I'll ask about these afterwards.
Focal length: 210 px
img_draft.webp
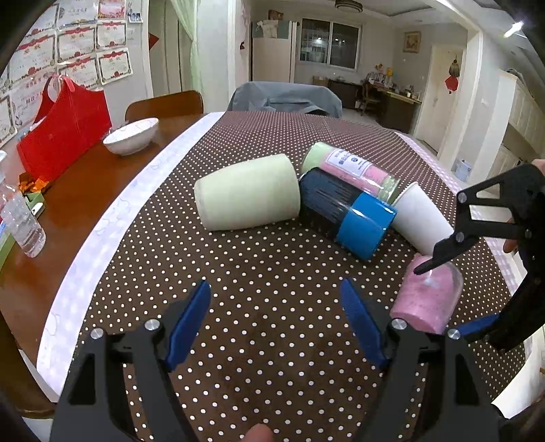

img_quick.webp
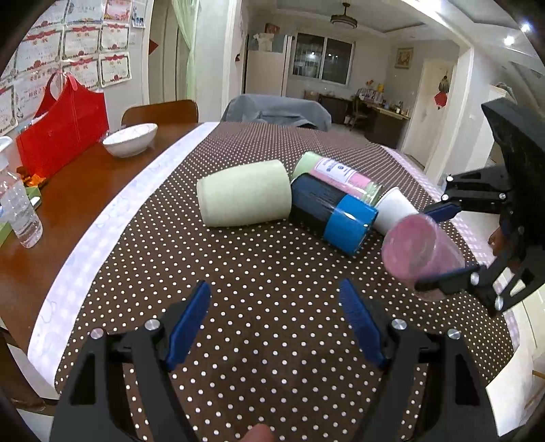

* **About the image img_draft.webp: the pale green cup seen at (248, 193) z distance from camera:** 8.1 inches
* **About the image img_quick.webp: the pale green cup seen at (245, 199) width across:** 2.9 inches
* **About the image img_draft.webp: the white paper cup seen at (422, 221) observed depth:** 8.0 inches
